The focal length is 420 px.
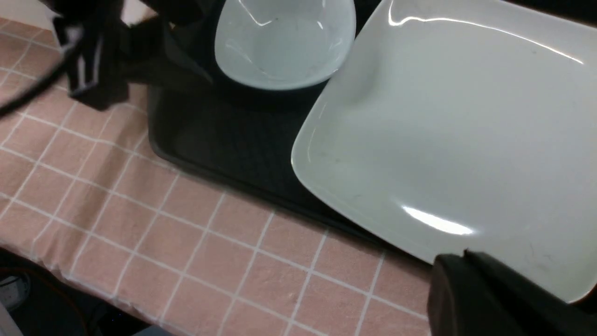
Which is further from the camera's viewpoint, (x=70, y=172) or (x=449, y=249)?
(x=70, y=172)

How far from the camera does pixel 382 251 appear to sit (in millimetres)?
332

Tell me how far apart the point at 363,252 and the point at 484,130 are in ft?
0.465

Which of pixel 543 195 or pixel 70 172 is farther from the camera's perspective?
pixel 70 172

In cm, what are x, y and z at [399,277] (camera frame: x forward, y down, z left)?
(32.3, 7.8, -7.1)

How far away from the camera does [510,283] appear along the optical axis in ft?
0.301

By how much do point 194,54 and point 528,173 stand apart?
30.9cm

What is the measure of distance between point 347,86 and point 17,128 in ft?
1.073

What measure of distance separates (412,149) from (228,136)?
6.39 inches

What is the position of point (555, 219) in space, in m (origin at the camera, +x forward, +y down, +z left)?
(0.317, 0.032, -0.185)

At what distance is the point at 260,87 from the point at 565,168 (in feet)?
0.830

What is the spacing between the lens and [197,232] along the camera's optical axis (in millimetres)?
358

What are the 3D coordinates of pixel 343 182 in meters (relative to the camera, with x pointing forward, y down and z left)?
(0.349, 0.006, -0.030)

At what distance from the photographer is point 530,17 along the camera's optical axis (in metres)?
0.368

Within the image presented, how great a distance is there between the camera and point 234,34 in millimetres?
403

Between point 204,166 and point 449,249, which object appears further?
point 204,166

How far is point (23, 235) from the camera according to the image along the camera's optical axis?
378 millimetres

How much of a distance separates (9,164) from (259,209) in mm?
252

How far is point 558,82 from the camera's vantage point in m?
0.353

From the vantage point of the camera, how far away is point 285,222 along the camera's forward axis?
351 millimetres

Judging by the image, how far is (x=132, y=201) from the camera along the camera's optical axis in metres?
0.375
